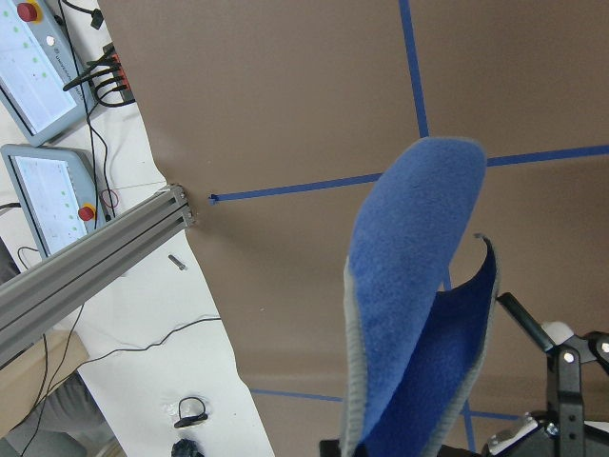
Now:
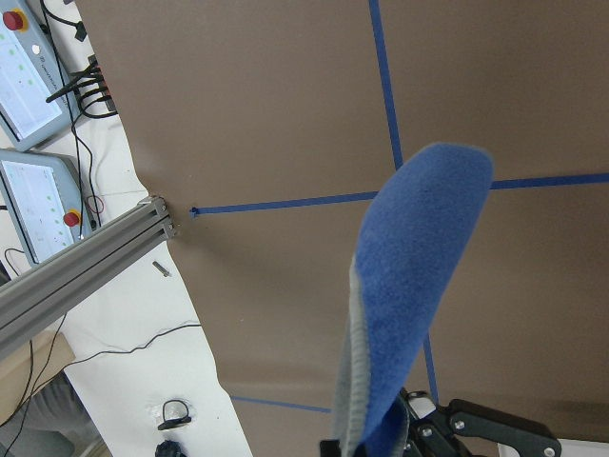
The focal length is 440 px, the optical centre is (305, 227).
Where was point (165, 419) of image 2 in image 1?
[181, 417]
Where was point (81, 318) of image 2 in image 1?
[95, 316]
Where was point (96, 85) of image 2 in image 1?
[111, 74]
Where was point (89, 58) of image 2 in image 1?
[104, 48]
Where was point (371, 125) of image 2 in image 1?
[397, 100]
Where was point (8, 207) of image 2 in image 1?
[21, 204]
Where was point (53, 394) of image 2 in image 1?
[67, 395]
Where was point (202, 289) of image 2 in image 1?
[221, 279]
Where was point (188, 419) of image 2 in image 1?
[205, 416]
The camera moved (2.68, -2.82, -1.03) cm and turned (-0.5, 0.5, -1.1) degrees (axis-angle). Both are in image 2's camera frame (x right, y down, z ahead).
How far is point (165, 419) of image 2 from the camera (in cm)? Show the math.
In image 1: (181, 417)
Lens distortion: small
Corrected for the turn = (181, 417) rotated by (0.5, -0.5, 1.1) degrees = (174, 410)
Disparity in x = 174 − 165 = 9 px, too small to triangulate
Depth by eye ≈ 119.8 cm
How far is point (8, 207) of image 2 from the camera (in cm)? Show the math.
In image 1: (21, 204)
Lens distortion: small
Corrected for the turn = (21, 204) rotated by (0.5, -0.5, 1.1) degrees = (16, 194)
Disparity in y = 194 − 207 = -13 px
Pixels from centre = 194 − 227 = -33 px
Depth = (focal length × move down − pixels from centre × move ahead) / disparity = (440 × (-2.82) − (-33) × (-1.03)) / (-13) = (-1240.8 − 33.99) / (-13) = -1274.79 / (-13) = 98.1 cm
